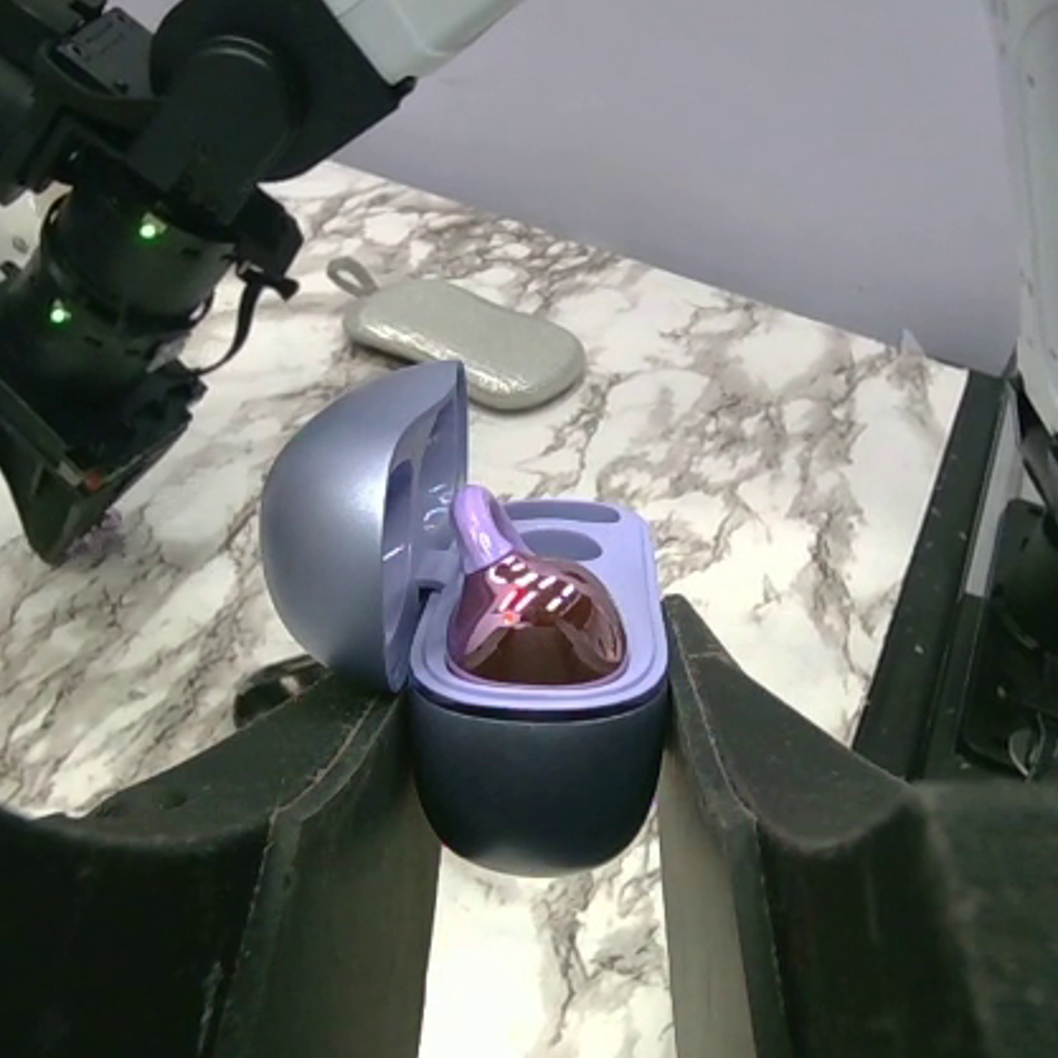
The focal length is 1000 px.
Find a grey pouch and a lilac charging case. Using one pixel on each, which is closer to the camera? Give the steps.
Grey pouch: pixel (523, 361), depth ≈ 60.4 cm
Lilac charging case: pixel (534, 775), depth ≈ 9.5 cm
Compare the depths: 9.5 < 60.4
Answer: lilac charging case
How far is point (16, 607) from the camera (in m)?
0.432
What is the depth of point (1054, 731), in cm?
44.2
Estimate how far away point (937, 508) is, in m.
0.576
